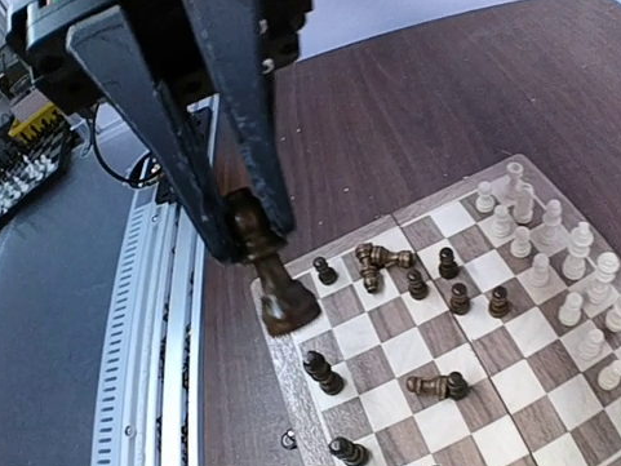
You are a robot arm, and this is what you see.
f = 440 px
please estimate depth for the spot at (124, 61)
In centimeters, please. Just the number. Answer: 10.3
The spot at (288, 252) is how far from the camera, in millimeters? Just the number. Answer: 437
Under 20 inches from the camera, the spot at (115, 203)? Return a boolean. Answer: false
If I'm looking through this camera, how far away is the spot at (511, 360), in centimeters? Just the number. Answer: 27.2
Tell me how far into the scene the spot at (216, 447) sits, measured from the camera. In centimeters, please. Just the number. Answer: 33.1
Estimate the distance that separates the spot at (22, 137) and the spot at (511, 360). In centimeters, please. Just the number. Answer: 108.5
